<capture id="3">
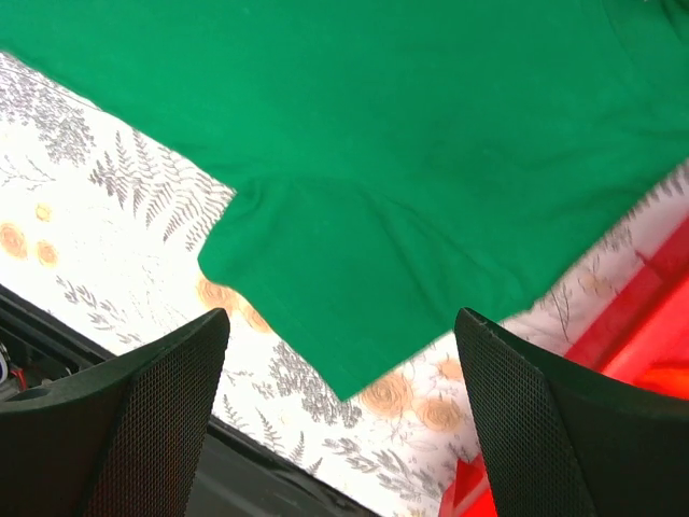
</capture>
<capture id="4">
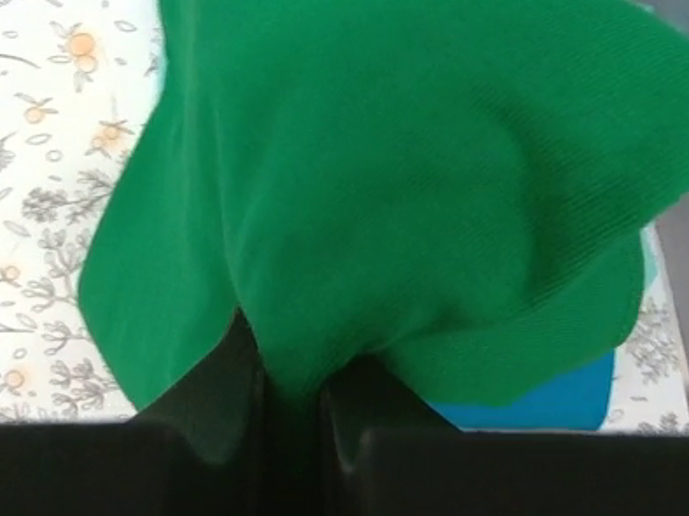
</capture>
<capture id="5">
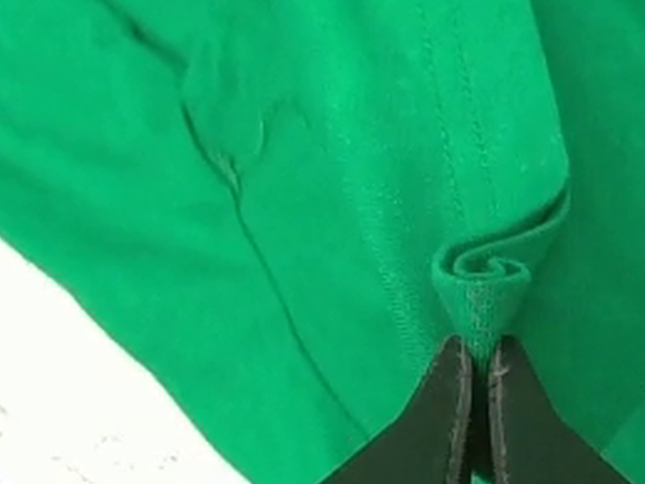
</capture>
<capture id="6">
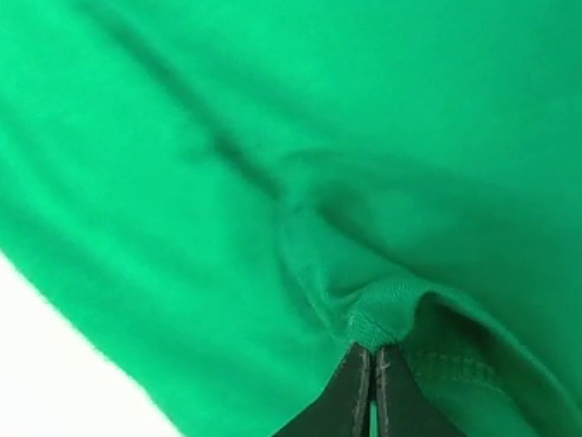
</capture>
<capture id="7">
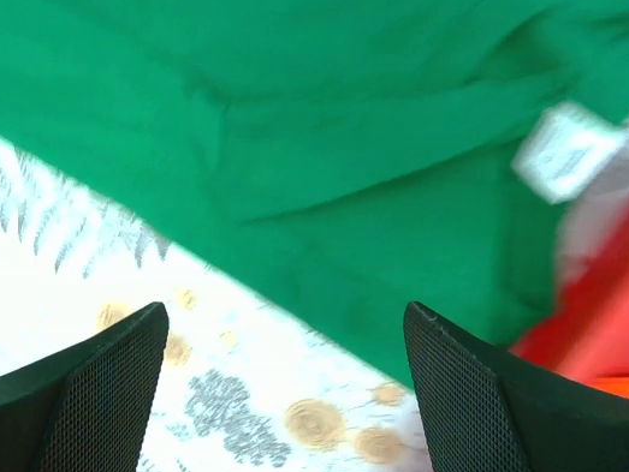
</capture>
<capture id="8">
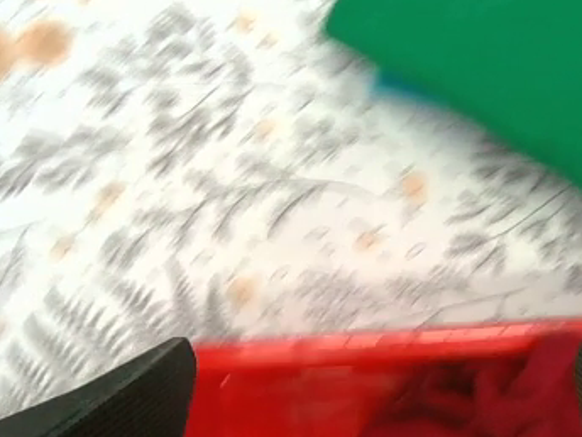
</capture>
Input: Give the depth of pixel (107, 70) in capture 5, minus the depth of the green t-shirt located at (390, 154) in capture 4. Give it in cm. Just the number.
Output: 20.4
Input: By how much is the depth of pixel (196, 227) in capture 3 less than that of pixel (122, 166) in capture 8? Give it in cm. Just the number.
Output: 9.9
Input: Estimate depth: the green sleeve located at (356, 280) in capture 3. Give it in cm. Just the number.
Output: 28.2
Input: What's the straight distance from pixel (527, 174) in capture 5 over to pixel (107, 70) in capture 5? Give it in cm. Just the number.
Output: 17.1
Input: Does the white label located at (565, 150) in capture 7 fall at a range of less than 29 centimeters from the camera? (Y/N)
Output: Y
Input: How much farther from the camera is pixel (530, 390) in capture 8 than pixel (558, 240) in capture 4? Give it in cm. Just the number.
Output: 15.2
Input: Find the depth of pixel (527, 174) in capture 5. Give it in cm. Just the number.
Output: 18.9
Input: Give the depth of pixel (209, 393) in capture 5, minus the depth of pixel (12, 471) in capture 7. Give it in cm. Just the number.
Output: 25.4
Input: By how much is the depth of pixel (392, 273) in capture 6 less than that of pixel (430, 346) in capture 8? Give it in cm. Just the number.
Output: 12.0
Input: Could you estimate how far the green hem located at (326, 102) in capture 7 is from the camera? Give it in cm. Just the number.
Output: 24.6
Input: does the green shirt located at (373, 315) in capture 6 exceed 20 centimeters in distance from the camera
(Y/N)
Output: N
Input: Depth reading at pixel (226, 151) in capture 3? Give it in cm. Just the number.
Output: 28.3
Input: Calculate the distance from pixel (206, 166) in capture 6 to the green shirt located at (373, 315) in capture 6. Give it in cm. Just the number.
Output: 6.7
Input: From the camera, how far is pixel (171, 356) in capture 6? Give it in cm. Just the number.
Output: 22.0
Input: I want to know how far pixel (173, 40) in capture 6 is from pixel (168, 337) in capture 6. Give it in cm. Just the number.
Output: 9.0
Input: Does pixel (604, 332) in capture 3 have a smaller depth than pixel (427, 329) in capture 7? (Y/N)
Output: N
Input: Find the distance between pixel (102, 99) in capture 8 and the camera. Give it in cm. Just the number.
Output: 42.0
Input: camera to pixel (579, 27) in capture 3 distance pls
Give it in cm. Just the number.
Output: 20.3
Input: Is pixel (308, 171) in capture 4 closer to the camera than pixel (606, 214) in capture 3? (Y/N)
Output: Y
